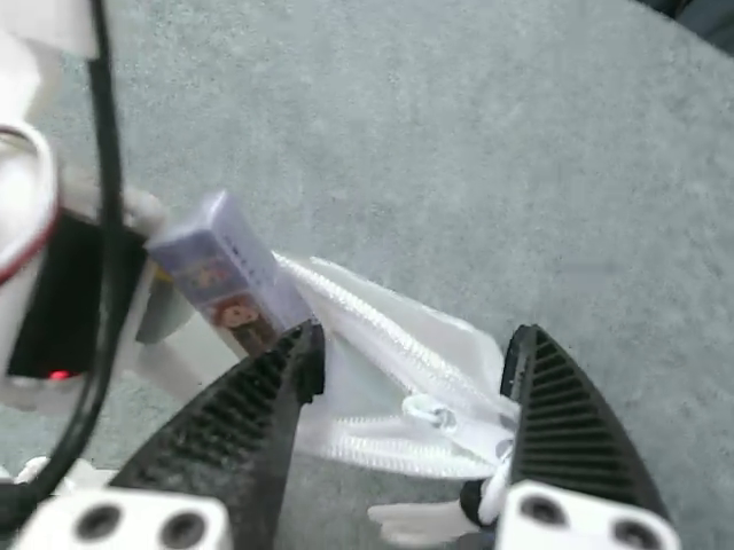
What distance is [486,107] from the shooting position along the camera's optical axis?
1.244ft

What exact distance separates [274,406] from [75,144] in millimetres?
361

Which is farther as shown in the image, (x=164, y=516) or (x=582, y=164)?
(x=582, y=164)

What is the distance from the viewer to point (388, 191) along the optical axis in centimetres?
35.6

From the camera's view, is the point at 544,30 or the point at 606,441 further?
the point at 544,30

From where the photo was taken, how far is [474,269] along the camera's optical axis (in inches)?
13.04

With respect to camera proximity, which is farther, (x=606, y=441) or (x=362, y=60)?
(x=362, y=60)

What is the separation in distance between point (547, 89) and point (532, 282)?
0.153 meters

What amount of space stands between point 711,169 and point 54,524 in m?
0.406

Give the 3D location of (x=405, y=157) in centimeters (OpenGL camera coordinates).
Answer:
(3.1, 7.9, -36.6)

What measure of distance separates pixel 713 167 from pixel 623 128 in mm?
63

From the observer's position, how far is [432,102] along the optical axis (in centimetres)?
38.3

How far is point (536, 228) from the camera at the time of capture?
34.0 cm

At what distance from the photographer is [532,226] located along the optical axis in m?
0.341

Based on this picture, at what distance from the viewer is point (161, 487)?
0.082 meters

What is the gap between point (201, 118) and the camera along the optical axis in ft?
1.272

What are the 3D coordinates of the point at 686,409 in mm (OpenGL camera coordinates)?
(183, -79, -293)
